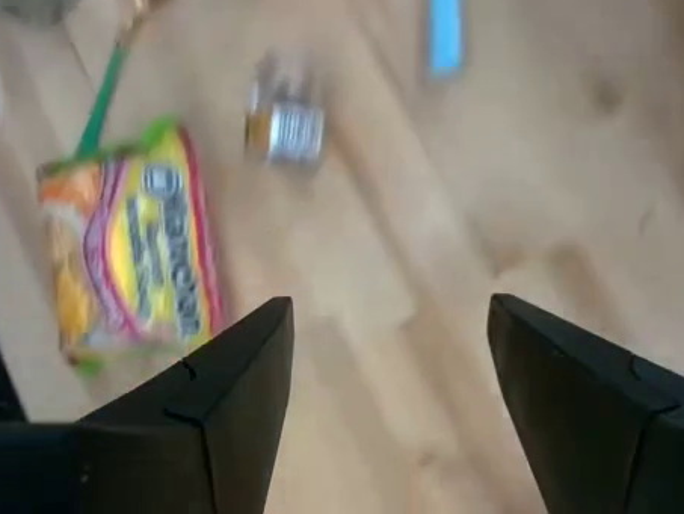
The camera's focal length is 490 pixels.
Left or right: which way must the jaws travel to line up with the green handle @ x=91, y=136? Left.
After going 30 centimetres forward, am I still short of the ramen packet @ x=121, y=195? No.
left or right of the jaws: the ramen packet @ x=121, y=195 Left.
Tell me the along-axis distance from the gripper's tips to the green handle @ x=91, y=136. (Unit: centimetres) ~23.8 centimetres.
